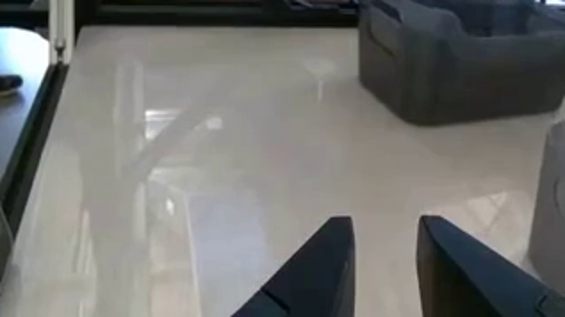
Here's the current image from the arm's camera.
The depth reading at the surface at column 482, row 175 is 423 mm.
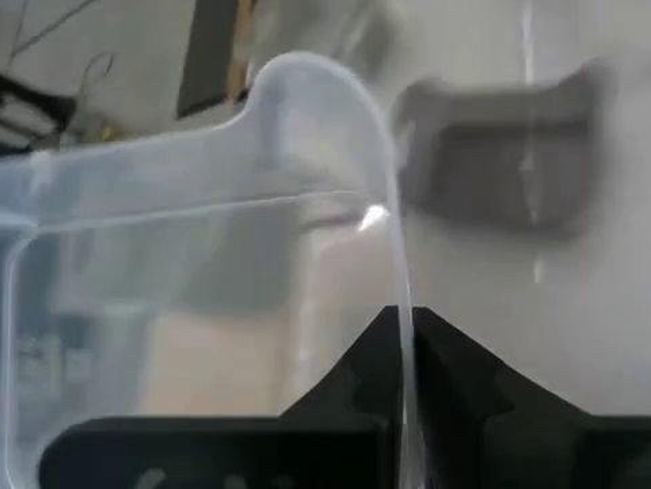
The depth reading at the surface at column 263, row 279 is 211 mm.
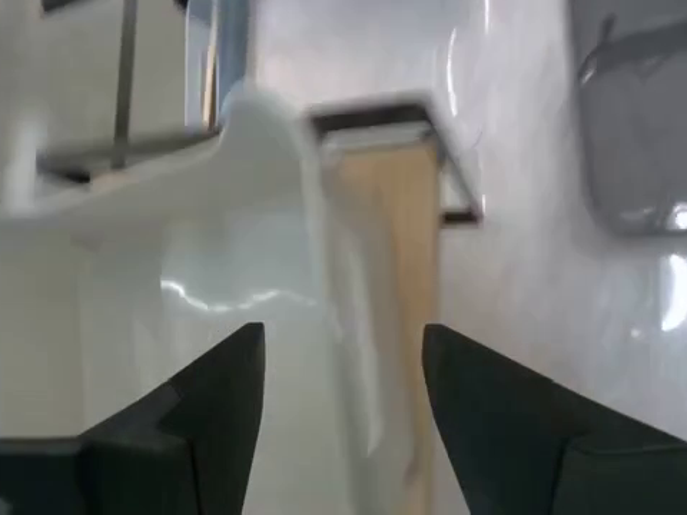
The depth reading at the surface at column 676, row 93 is 283 mm.
